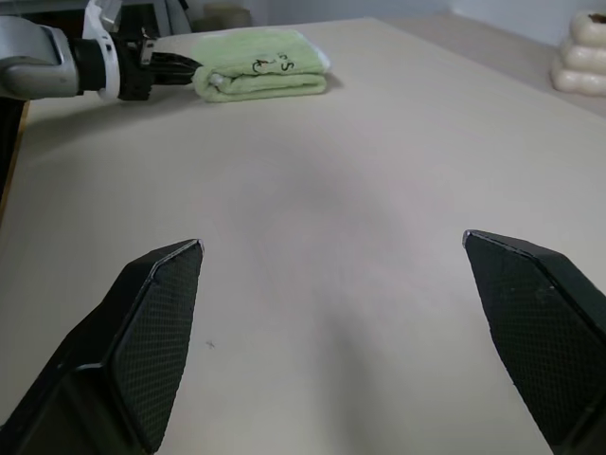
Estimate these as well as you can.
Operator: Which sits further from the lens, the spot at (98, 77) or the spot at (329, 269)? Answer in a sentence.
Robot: That's the spot at (98, 77).
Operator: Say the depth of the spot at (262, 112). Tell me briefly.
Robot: Roughly 16.1 in.
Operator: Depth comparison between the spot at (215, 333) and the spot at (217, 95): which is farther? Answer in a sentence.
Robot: The spot at (217, 95) lies farther out.
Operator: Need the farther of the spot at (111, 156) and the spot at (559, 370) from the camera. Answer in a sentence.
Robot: My answer is the spot at (111, 156).
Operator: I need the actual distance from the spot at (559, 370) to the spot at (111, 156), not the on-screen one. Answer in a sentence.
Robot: I get 14.1 in.
